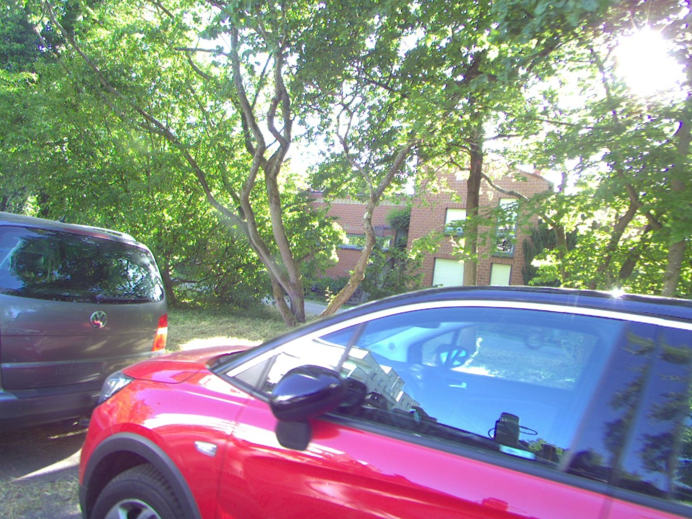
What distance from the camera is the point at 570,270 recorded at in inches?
341

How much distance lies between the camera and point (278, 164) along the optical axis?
22.3ft

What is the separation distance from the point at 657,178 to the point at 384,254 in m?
7.42

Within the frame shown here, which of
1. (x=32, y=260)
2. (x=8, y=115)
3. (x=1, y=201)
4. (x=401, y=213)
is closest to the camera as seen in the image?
(x=32, y=260)

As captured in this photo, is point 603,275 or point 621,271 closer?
point 603,275

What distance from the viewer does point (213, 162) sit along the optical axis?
893 cm

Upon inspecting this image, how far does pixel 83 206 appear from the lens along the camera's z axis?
315 inches

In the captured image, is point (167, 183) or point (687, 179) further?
point (167, 183)

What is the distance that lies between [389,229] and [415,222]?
2.86 m

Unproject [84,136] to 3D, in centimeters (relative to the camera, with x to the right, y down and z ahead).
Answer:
(-593, -269, 947)

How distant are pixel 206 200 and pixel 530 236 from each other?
6994mm

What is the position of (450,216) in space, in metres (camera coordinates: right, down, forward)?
(4.78, -1.89, 19.95)

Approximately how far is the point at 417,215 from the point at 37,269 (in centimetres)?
1880

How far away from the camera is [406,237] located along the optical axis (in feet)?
72.1

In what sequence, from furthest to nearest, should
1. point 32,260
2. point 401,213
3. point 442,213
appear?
point 401,213 → point 442,213 → point 32,260

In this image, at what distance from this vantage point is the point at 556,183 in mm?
4768

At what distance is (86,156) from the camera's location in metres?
8.06

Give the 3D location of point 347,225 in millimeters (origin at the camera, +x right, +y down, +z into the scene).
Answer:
(54, -1860, 24398)

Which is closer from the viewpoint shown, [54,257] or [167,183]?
[54,257]

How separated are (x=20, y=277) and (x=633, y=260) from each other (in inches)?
383

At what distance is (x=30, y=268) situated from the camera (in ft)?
8.63

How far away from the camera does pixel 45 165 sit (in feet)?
24.9

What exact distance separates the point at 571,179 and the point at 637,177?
67cm
